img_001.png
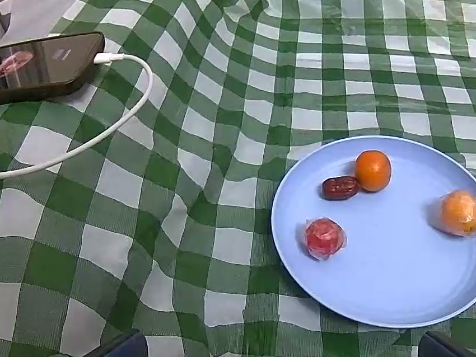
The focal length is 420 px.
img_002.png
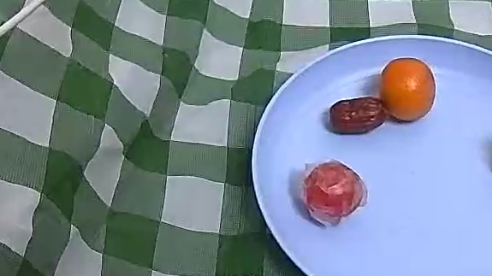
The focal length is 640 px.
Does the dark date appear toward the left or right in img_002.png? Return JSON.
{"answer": "right"}
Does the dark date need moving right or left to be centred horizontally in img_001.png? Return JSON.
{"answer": "left"}
